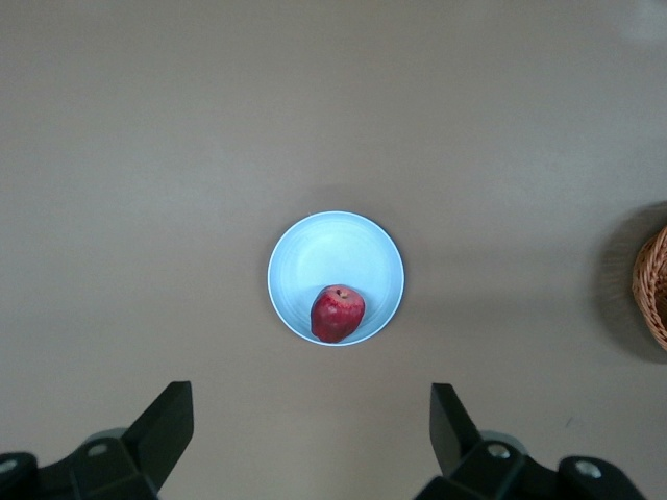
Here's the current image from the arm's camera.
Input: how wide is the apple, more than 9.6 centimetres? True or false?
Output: False.
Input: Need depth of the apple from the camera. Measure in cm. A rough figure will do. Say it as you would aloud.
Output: Fifty-six centimetres.
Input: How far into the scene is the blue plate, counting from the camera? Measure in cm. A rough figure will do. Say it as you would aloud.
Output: Sixty-one centimetres.
